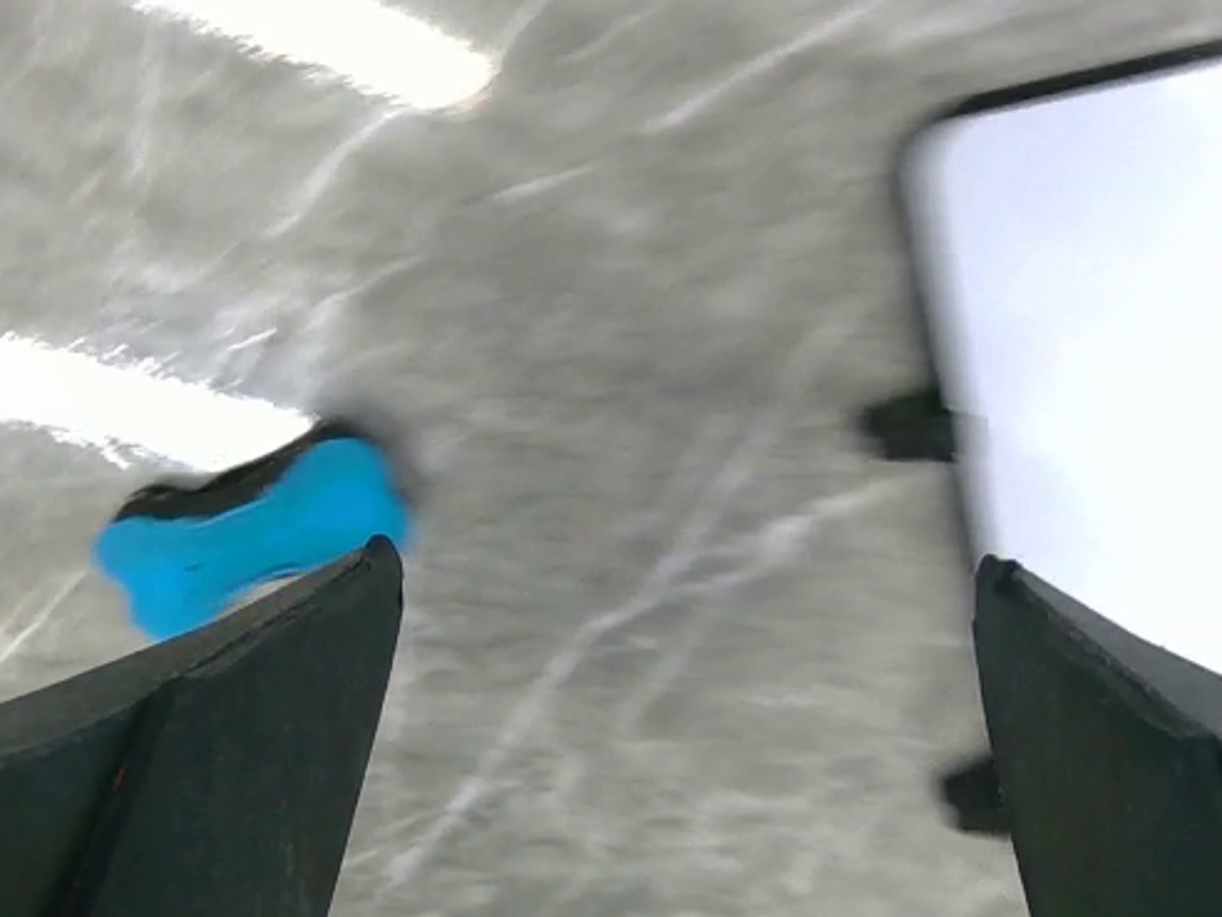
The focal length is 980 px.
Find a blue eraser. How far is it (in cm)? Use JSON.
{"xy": [187, 550], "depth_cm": 24.3}
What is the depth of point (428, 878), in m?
0.31
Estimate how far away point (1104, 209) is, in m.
0.25
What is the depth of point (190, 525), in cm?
24.2
